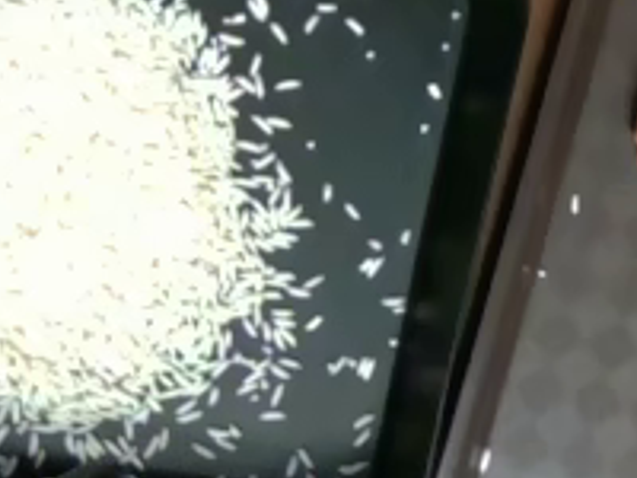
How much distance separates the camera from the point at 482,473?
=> Approximately 12.3 in.
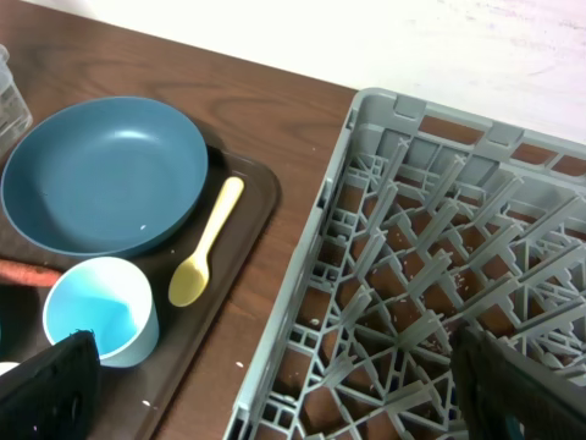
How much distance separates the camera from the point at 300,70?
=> Approximately 21.8 in.
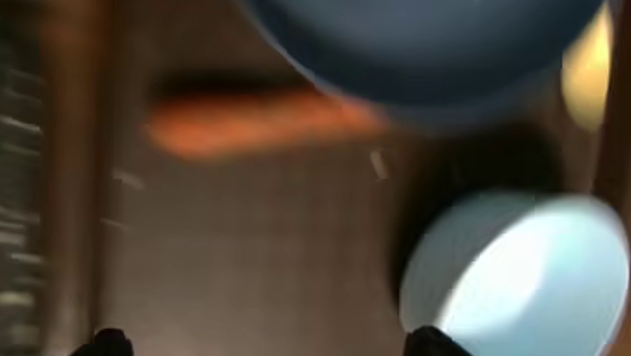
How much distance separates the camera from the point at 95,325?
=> Approximately 10.4 in.
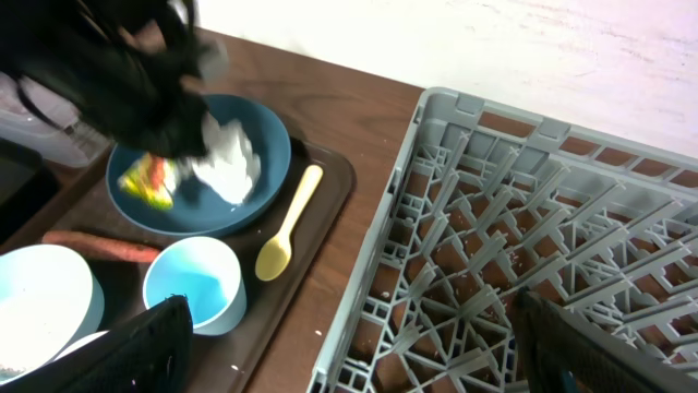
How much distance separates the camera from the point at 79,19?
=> Approximately 9.0 in.
